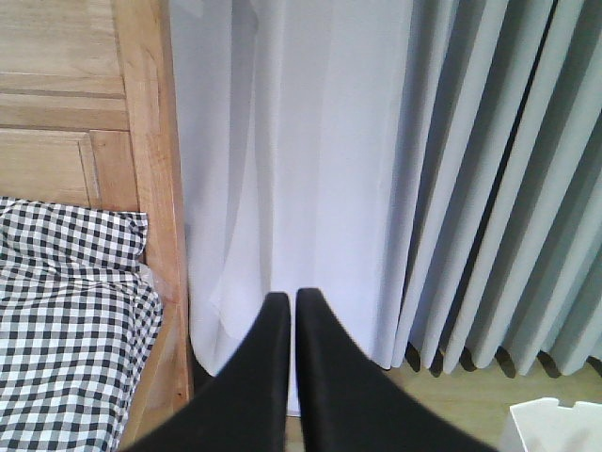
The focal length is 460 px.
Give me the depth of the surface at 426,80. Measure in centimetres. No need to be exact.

88 cm.

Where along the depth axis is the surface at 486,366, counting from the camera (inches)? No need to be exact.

53 in.

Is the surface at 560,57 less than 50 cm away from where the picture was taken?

No.

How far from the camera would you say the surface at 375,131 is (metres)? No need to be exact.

0.85 m.

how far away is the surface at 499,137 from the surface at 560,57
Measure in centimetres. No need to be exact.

17 cm.

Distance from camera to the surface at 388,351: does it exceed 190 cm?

No.

